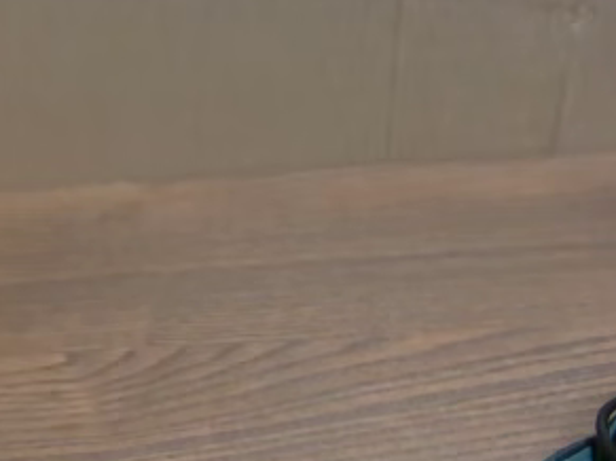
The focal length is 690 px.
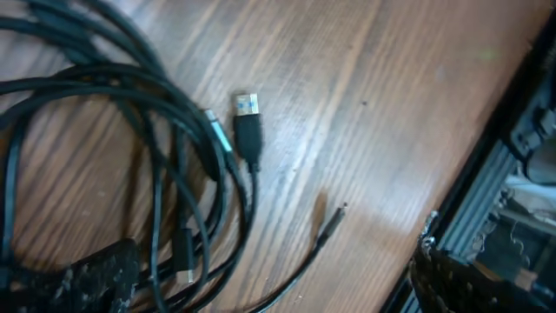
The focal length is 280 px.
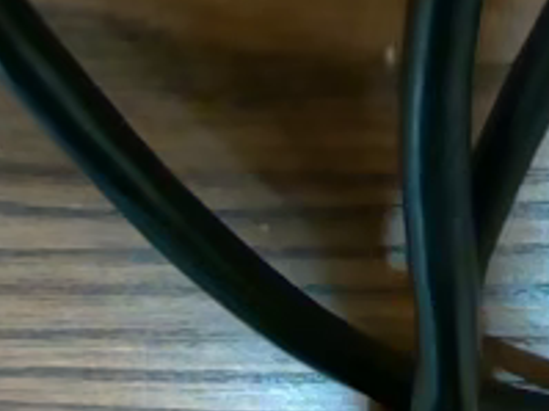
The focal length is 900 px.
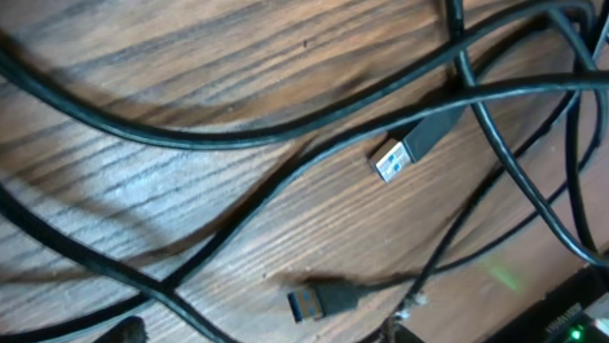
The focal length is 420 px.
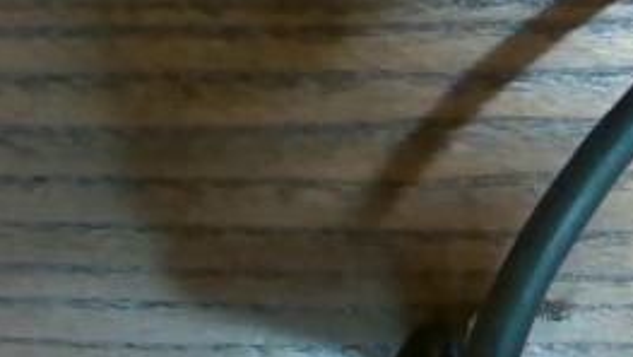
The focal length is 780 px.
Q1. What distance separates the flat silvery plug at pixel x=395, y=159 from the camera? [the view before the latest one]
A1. 154 mm

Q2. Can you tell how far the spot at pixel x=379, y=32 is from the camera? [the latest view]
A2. 80 mm

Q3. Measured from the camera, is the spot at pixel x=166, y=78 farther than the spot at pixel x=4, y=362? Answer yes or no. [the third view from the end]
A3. no

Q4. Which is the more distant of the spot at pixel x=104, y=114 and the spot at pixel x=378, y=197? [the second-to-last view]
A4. the spot at pixel x=378, y=197

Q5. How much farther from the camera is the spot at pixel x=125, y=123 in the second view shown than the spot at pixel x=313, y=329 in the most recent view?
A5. 51 mm

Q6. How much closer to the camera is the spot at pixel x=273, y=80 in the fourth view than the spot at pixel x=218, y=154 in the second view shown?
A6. 49 mm

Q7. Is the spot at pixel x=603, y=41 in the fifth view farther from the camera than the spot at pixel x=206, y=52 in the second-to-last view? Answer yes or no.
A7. no

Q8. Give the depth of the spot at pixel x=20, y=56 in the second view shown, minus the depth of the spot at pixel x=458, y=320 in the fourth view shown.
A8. -191 mm

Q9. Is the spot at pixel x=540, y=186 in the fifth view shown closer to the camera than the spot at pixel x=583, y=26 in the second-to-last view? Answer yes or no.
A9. yes

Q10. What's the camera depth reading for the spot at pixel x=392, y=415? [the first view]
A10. 349 mm

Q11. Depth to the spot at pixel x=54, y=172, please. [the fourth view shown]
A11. 94 mm

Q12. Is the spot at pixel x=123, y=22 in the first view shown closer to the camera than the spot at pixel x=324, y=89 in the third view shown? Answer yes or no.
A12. no

